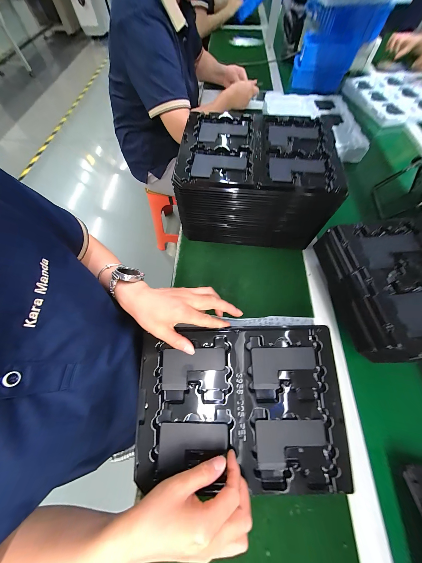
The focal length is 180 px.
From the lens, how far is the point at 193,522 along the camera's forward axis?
0.188m

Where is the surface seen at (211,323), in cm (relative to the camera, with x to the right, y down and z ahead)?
(0.0, 6.6, 28.7)

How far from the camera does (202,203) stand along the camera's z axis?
348 millimetres

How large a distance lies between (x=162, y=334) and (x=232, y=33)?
186.3cm

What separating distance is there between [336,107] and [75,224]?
929mm

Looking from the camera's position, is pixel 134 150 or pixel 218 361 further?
pixel 134 150

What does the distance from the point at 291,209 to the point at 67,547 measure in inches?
21.24

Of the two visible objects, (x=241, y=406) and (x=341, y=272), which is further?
(x=341, y=272)

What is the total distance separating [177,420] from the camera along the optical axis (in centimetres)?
26.5

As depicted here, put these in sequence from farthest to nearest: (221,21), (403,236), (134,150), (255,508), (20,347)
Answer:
(221,21) > (134,150) > (403,236) > (255,508) > (20,347)

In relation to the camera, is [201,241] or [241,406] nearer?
[241,406]

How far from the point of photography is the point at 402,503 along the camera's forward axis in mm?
263

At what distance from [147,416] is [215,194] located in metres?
0.365

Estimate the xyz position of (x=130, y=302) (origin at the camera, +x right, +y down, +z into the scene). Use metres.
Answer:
(-0.123, 0.032, 0.284)

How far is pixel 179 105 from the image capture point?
1.786ft

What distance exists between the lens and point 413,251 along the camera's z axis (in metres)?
0.293

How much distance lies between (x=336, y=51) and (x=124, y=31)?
0.774 metres

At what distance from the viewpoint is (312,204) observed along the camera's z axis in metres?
0.322

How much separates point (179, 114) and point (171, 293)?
1.916ft

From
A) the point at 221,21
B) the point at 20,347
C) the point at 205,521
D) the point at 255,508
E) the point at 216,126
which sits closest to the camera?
the point at 20,347

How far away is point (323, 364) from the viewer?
274mm

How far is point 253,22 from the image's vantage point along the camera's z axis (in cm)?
115.1

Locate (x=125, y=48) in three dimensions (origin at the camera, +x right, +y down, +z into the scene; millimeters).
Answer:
(-222, -605, 480)
